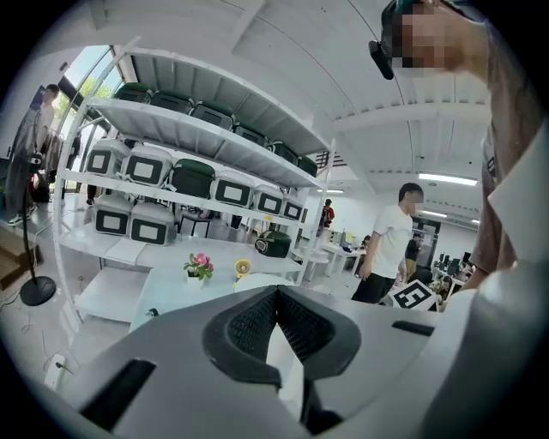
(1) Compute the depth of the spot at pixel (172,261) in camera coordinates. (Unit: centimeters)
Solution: Its depth is about 60.9 cm.
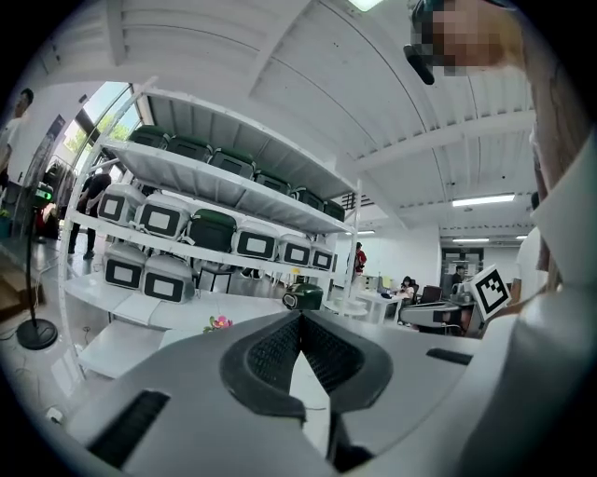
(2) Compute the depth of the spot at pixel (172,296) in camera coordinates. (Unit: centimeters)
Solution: Its depth is about 64.1 cm.
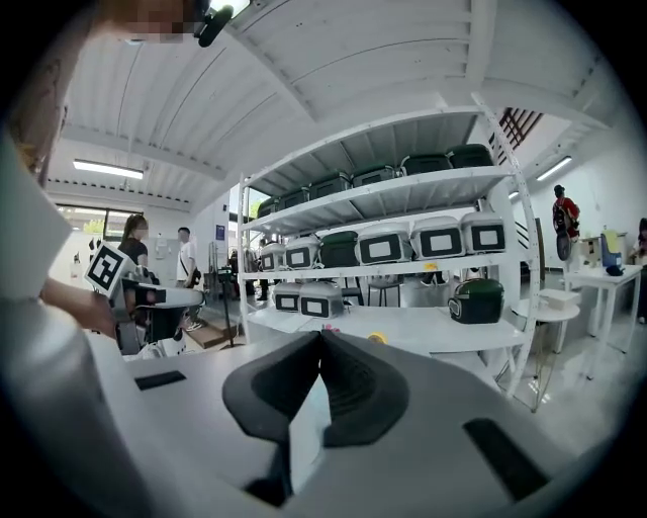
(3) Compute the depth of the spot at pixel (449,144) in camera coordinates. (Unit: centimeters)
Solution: Its depth is about 80.9 cm.
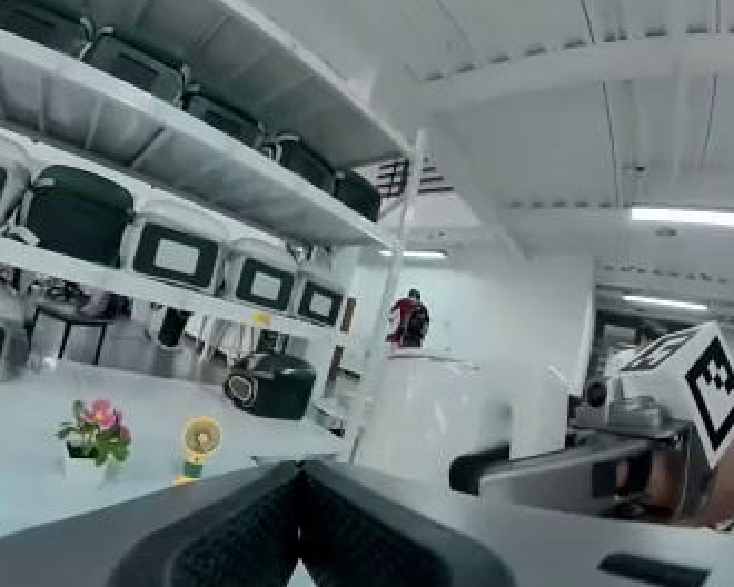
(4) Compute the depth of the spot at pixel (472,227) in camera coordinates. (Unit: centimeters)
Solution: Its depth is about 456.0 cm.
